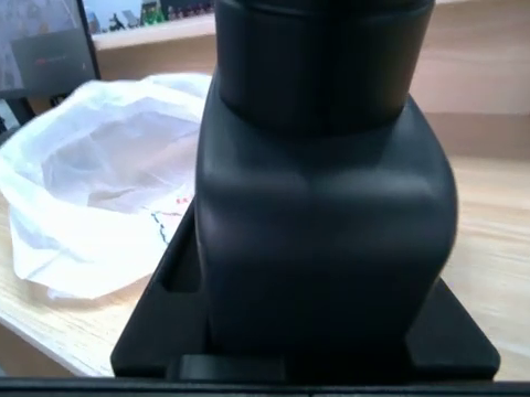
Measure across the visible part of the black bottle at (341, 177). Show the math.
Real span ≈ 3.9 cm
Edge pixels: (197, 177), (452, 177)
Span in pixels = 452 - 197 = 255 px
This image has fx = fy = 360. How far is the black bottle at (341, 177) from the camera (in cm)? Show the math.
Distance from the camera = focal length · real span / span in pixels = 360 · 3.9 / 255 = 5.5 cm
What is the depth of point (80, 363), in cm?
27.2
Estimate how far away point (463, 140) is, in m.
0.45
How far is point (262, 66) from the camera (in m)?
0.05
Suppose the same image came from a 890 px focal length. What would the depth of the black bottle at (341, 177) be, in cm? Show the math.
Distance from the camera = focal length · real span / span in pixels = 890 · 3.9 / 255 = 13.6 cm
